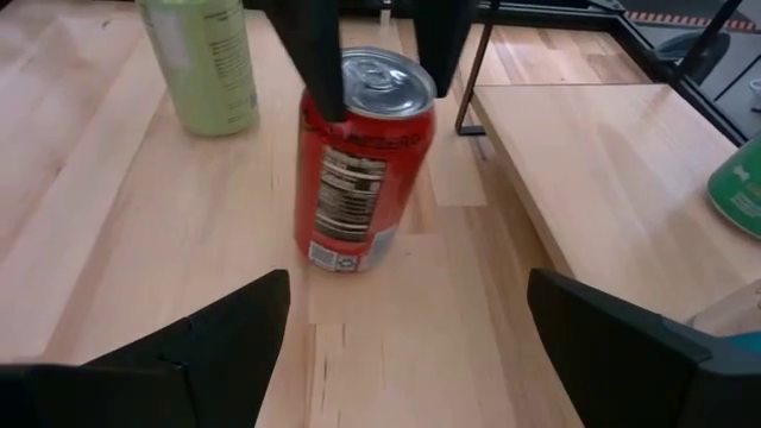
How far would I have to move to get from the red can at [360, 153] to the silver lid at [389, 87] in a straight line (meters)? 0.03 meters
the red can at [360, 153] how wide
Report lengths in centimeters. 6 centimeters
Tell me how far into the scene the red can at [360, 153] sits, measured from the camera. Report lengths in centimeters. 17 centimeters
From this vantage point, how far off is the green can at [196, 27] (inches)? 10 inches
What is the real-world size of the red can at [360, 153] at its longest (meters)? 0.12 meters
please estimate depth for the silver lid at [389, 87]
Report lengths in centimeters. 17 centimeters
